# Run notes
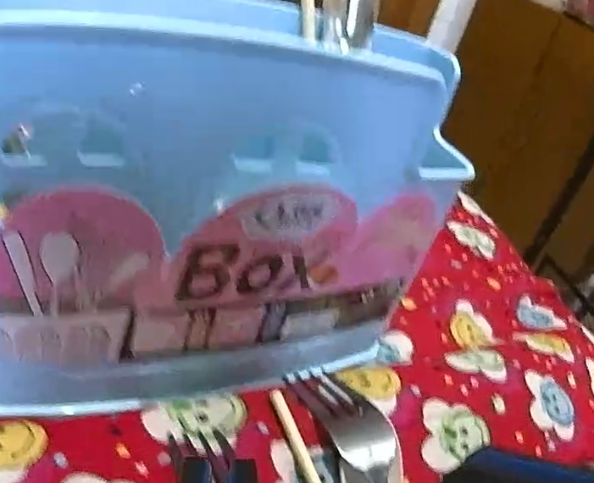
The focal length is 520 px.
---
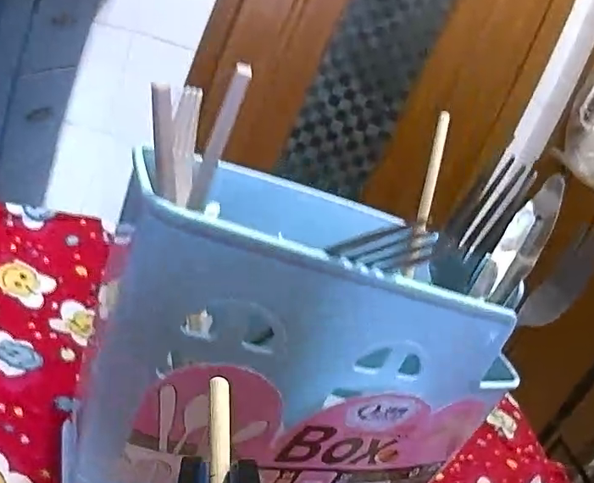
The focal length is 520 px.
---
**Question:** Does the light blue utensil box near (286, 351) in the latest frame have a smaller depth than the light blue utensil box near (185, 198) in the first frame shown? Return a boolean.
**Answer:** false

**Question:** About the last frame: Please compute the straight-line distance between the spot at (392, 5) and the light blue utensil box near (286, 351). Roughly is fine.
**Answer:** roughly 1322 mm

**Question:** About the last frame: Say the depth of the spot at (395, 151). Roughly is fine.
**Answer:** roughly 1428 mm

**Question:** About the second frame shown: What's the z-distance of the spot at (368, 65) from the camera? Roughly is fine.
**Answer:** roughly 1340 mm

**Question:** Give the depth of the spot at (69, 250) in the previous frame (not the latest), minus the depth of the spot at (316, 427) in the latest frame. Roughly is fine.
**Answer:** -47 mm

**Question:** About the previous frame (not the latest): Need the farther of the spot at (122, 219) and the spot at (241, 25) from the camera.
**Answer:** the spot at (241, 25)

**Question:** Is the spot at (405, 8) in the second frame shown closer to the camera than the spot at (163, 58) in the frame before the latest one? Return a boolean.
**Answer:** false

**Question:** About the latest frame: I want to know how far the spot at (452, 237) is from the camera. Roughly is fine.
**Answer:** roughly 189 mm

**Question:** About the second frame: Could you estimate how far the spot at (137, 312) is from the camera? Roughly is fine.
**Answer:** roughly 150 mm

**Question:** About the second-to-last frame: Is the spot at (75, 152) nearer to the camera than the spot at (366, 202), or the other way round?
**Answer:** the spot at (75, 152)

